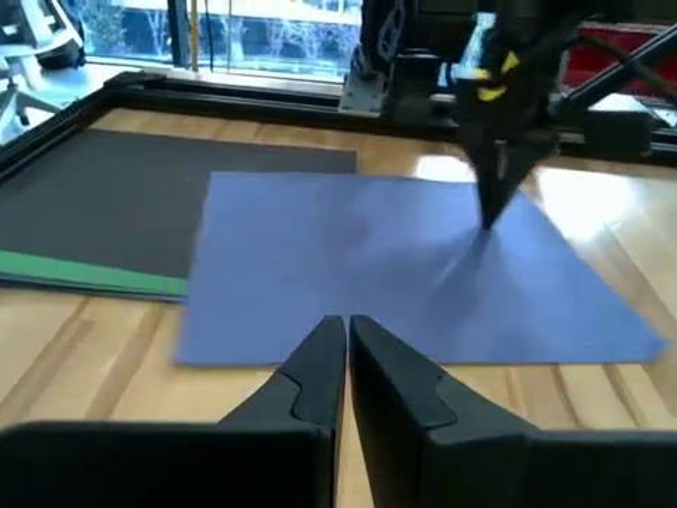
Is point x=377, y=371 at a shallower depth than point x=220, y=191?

yes

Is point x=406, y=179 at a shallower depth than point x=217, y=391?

no

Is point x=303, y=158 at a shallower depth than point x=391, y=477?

no

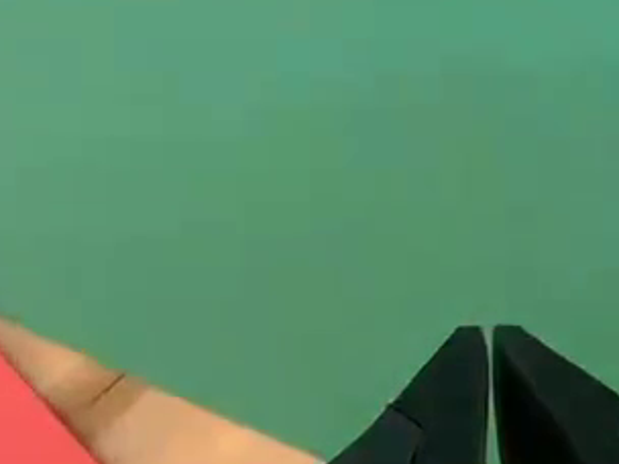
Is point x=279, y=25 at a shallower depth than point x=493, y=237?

no

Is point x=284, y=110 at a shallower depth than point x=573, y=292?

no

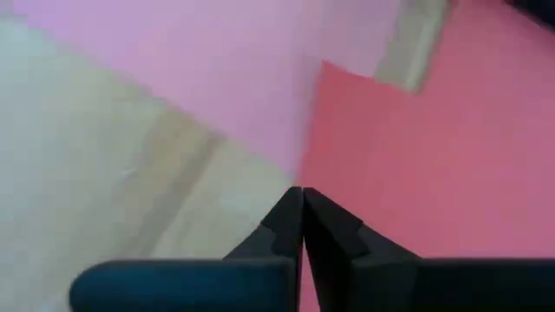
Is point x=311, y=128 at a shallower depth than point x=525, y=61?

yes

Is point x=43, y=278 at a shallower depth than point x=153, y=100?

yes

